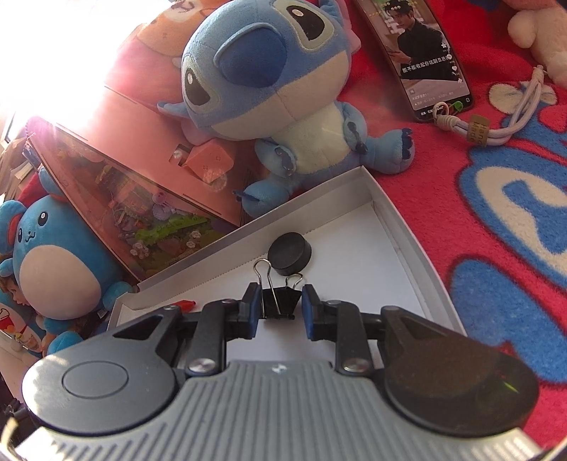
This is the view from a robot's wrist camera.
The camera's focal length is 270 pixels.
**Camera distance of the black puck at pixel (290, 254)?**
19.1 cm

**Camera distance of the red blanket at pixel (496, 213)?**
12.5 cm

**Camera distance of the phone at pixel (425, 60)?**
19.8 cm

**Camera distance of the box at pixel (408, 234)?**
12.5 cm

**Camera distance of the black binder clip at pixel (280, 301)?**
15.3 cm

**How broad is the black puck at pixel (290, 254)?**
3.1 cm

